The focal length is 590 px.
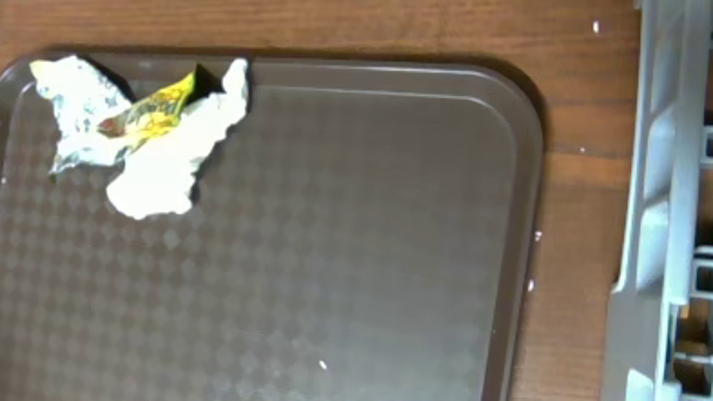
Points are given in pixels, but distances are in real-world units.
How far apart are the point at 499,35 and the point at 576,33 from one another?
0.041m

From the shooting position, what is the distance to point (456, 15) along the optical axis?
0.367 m

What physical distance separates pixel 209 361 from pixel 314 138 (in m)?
0.163

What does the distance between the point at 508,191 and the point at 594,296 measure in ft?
0.242

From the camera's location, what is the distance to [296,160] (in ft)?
1.255

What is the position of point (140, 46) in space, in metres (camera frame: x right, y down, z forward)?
(-0.158, -0.112, 0.429)

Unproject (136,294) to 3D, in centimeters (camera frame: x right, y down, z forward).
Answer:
(-15.5, 6.7, 40.3)

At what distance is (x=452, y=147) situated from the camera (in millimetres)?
356

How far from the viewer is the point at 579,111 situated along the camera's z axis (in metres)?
0.341

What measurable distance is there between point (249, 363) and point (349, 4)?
0.240m

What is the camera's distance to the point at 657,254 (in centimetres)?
24.5

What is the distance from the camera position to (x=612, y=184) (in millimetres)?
331

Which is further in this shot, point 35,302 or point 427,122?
point 35,302

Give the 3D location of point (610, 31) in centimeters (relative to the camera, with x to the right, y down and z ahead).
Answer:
(14.0, -9.2, 34.2)

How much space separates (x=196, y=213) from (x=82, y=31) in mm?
177

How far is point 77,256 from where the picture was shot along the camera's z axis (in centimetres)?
42.1

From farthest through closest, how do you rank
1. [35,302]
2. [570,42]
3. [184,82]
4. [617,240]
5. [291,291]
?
1. [35,302]
2. [184,82]
3. [291,291]
4. [570,42]
5. [617,240]

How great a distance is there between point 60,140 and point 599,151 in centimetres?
36.3

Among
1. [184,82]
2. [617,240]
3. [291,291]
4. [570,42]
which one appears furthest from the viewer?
[184,82]

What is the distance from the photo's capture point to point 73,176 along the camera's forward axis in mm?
431

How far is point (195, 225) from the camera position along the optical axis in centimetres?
39.7

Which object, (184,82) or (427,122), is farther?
(184,82)

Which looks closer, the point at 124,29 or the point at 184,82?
the point at 184,82
